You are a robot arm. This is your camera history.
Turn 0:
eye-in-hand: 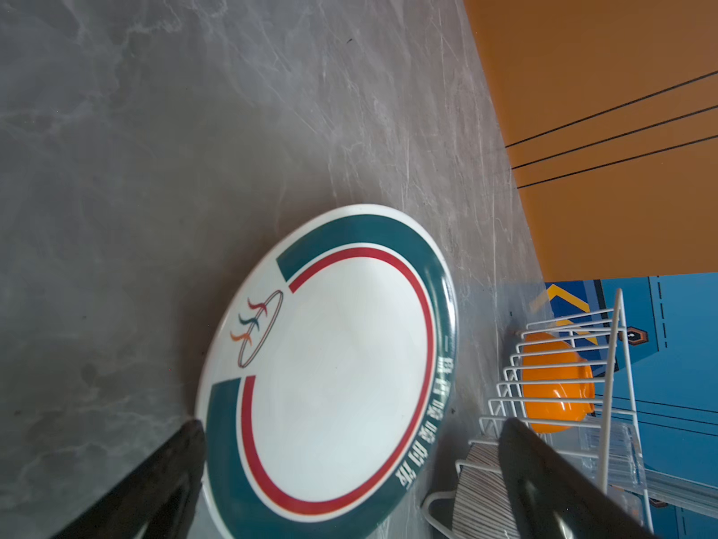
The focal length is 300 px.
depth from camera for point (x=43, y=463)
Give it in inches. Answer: 3.9in
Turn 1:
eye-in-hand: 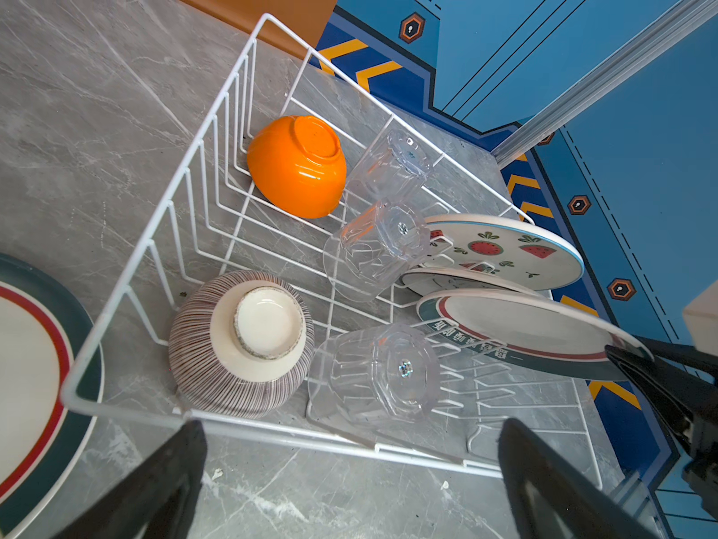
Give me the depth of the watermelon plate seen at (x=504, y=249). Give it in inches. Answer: 12.4in
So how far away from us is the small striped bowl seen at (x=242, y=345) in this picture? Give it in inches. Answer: 7.9in
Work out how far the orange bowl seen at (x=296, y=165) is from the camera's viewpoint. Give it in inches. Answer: 11.9in
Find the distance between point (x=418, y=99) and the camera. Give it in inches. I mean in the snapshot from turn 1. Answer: 25.4in
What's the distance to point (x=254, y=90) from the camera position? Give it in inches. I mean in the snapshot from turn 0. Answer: 6.5in
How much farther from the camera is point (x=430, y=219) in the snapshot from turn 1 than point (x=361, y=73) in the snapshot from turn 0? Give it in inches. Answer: 3.2in
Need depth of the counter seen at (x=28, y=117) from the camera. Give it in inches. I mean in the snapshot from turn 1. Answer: 9.6in
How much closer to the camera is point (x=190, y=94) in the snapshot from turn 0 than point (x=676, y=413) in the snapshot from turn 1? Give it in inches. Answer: 3.2in
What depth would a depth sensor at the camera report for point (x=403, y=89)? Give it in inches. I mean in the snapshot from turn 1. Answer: 24.3in
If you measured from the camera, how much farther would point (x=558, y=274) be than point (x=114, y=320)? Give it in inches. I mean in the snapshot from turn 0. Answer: 18.9in
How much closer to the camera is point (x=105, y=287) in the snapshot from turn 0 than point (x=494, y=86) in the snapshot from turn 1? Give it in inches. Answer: 21.5in
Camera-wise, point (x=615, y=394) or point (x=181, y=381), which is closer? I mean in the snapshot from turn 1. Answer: point (x=181, y=381)
